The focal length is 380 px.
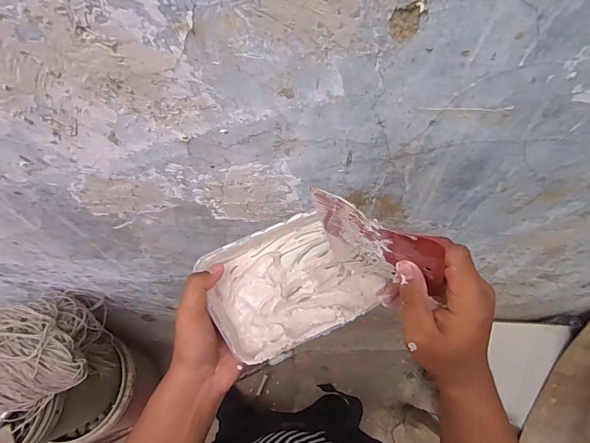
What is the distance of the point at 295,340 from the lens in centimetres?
36.1

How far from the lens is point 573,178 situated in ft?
1.513

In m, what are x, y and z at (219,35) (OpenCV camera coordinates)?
(-0.055, -0.134, 0.290)

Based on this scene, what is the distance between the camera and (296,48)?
30.0cm

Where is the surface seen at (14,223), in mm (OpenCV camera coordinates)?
(-407, 4, 558)

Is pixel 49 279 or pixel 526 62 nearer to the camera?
pixel 526 62

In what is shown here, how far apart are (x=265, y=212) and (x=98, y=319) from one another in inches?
24.39

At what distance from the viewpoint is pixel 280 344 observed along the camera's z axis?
0.358 meters

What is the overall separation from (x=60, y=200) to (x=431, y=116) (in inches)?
17.93

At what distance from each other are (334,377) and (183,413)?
3.883ft

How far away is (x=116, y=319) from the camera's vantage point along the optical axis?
3.727ft

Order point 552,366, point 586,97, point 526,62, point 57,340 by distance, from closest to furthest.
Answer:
point 526,62 < point 586,97 < point 57,340 < point 552,366

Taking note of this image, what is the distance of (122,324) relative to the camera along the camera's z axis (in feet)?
3.765

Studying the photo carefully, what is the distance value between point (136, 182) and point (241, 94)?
0.657 ft

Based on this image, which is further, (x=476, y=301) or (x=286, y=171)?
(x=286, y=171)

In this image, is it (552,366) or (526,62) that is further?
(552,366)

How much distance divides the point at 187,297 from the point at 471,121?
31.3 centimetres

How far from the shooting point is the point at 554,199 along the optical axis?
50.8 cm

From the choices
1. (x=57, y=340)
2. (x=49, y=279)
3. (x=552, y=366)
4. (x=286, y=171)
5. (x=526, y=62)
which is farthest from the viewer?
(x=552, y=366)

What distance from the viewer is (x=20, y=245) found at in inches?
24.70

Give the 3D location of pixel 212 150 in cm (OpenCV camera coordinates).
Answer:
(-8.7, -7.3, 41.0)

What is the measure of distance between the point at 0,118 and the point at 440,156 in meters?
0.437

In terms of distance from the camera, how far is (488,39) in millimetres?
294
